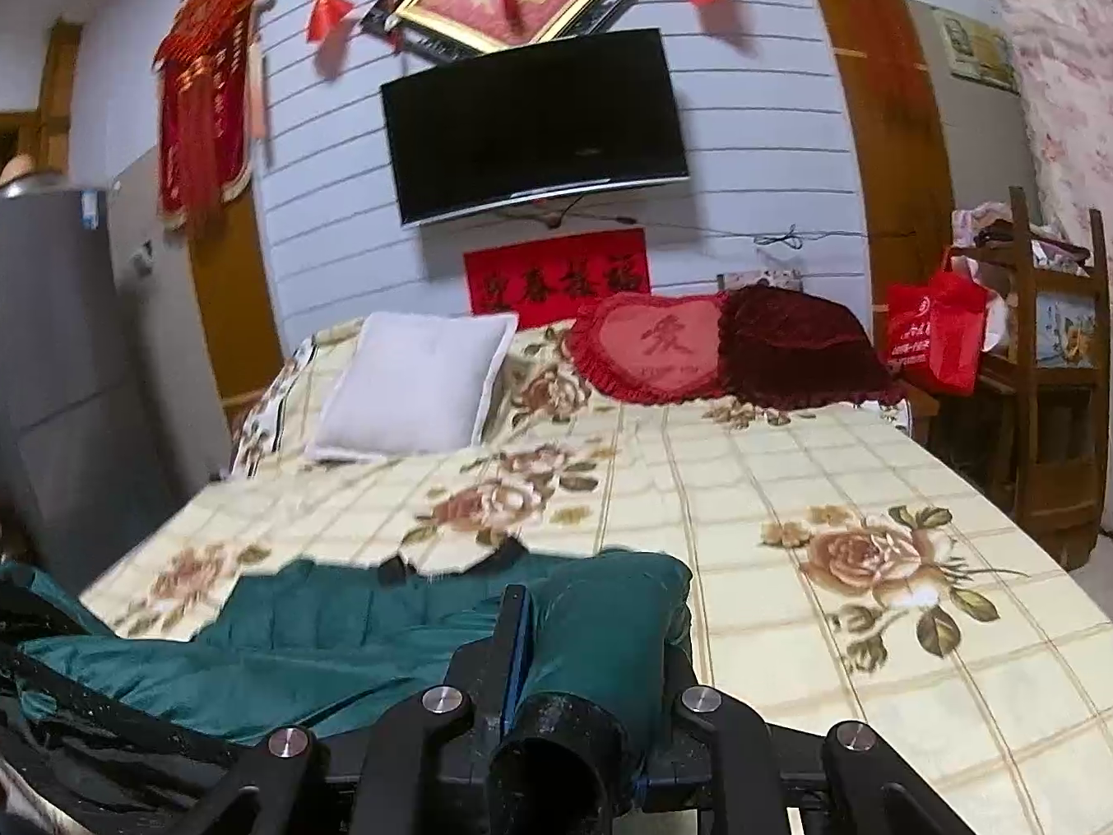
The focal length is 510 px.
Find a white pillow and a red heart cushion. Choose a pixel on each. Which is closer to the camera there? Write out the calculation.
White pillow: at (415, 391), depth ≈ 102.4 cm
Red heart cushion: at (654, 350), depth ≈ 117.5 cm
Comparison: 102.4 < 117.5
Closer: white pillow
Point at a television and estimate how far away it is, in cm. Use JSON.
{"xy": [539, 123], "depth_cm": 100.1}
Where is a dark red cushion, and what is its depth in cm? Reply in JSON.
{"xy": [794, 358], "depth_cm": 110.9}
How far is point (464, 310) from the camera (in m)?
1.327
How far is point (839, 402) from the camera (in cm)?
94.3
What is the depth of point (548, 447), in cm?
89.2
